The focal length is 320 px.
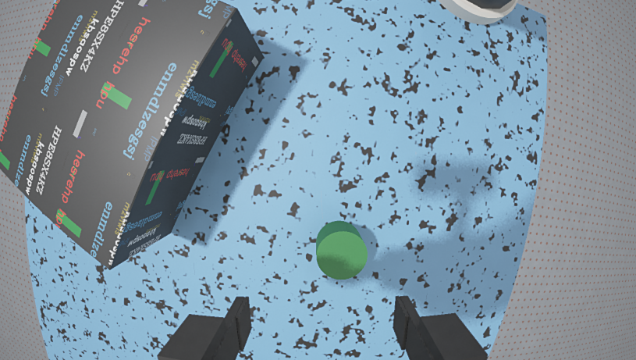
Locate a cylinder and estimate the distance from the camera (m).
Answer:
(340, 251), 0.222 m

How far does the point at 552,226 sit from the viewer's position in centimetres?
119.5

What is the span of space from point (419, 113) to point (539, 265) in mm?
1428

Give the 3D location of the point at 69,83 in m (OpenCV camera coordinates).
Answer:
(-0.153, -0.059, 0.149)

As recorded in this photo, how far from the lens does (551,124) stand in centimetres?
115.2

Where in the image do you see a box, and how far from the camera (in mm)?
[123,112], 151 mm

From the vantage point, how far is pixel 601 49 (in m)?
1.116

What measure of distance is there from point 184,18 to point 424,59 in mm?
188

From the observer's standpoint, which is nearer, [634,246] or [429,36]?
[429,36]

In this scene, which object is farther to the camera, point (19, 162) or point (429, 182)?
point (429, 182)

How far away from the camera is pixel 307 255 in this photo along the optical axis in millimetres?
258

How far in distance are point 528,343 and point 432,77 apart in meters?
1.690

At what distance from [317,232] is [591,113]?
165.4cm

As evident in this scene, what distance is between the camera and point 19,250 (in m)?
1.185

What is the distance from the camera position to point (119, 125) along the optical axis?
152mm

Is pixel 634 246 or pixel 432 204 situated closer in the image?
pixel 432 204

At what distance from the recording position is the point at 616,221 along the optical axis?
120.1cm

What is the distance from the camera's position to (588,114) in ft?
3.767

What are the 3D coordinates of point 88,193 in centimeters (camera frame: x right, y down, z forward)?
(-13.5, 0.8, 15.5)
